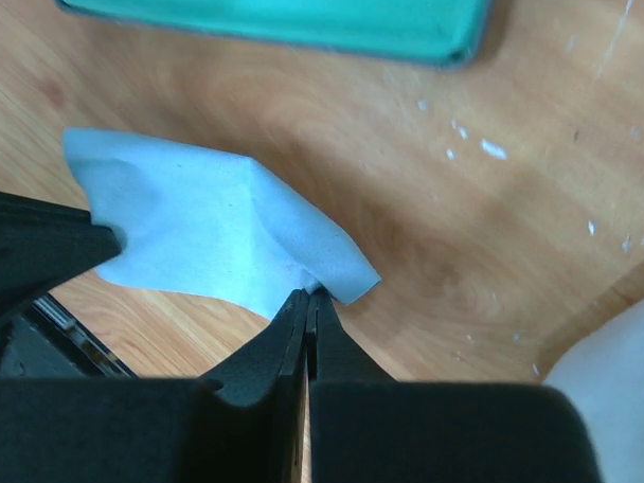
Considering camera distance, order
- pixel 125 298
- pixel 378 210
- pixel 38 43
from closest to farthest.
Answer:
pixel 378 210 → pixel 38 43 → pixel 125 298

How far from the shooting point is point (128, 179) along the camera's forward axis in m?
0.166

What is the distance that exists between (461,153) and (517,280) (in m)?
0.047

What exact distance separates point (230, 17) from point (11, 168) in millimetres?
163

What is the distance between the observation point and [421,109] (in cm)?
14.8

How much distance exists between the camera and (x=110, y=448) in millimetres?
31

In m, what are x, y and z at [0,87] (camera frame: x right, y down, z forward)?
(-0.161, -0.077, 0.229)

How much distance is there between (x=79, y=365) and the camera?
0.285 m

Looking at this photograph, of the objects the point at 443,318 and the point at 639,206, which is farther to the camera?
the point at 443,318

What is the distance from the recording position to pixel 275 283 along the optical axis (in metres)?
0.163

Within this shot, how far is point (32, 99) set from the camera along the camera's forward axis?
0.222 metres

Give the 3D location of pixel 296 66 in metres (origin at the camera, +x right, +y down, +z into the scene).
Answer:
(-0.009, -0.062, 0.161)

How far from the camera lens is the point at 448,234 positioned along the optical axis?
158mm

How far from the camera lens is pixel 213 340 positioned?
22.4 centimetres

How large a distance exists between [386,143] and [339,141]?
0.057 feet

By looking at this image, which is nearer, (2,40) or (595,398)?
(595,398)

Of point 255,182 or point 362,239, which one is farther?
point 362,239

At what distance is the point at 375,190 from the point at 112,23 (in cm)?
13.0

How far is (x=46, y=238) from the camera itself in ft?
0.508

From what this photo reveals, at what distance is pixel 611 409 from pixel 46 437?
13.9 cm

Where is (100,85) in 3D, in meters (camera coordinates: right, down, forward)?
(-0.098, -0.069, 0.202)

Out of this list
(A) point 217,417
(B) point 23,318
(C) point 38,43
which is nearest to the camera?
(A) point 217,417

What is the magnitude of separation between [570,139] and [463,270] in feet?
0.177
